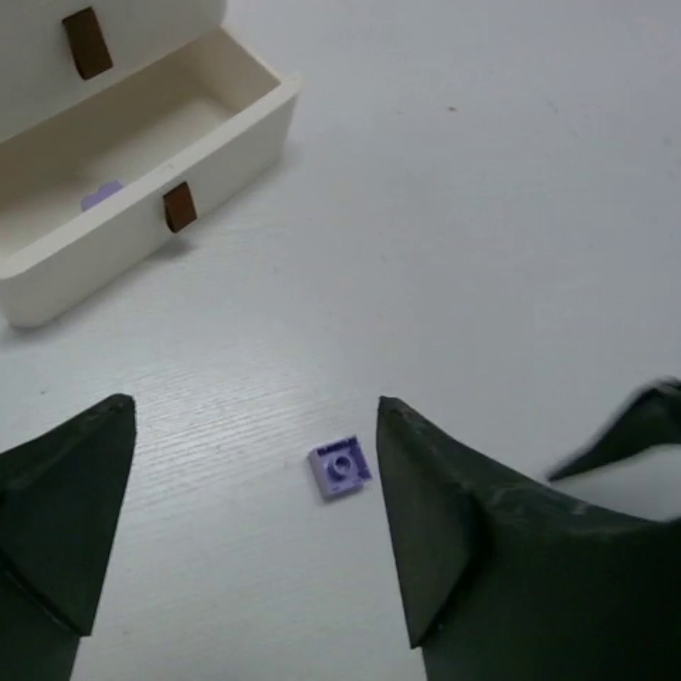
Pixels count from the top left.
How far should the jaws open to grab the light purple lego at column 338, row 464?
About 1.4 inches
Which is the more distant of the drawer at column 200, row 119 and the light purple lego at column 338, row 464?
The drawer
